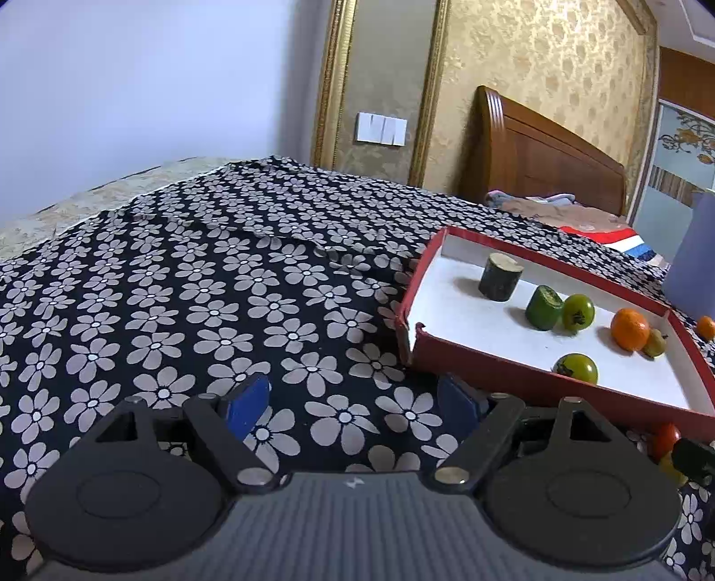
Along the viewing direction, how far away is point (566, 188) in centimetres? Digits only.
=> 145.2
How much distance separates the camera from point (249, 370) in centimetres? Digits only.
=> 17.5
Please estimate how far point (635, 362) lies from point (249, 370). In centimetres, please. Digits only.
=> 33.0
